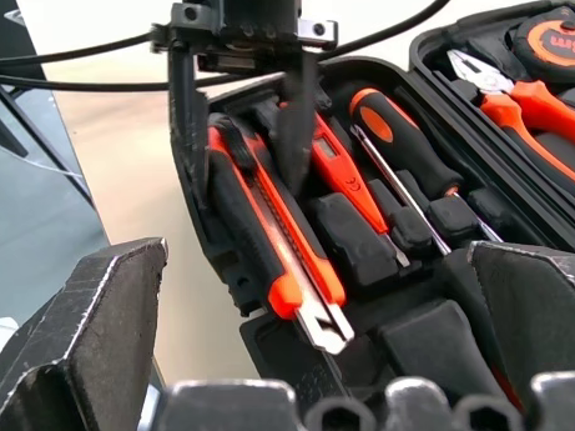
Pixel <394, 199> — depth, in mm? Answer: around 238 mm
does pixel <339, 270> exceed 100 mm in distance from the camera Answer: yes
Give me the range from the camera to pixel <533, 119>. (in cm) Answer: around 26.8 cm
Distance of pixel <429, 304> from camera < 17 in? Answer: yes
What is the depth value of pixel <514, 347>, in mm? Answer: around 87 mm
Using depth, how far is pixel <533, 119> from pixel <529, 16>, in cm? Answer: around 10.1 cm
